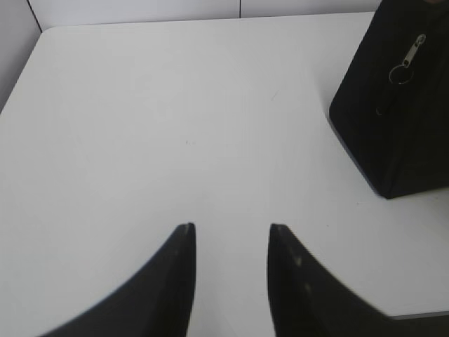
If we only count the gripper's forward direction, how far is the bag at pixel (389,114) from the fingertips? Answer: About 10.0 in along the axis.
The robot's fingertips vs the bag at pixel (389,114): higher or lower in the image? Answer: The robot's fingertips are lower in the image.
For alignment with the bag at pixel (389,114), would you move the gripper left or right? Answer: The answer is right.
